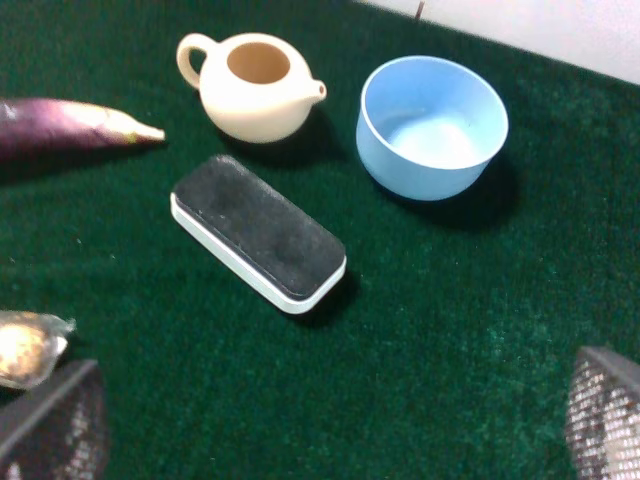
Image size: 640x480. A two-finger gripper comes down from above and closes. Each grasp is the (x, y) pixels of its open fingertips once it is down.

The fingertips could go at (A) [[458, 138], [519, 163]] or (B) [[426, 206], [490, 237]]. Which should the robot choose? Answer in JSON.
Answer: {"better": "A", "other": "finger_hits_object"}

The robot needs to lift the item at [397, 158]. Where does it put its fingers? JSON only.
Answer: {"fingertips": [[323, 130], [391, 136]]}

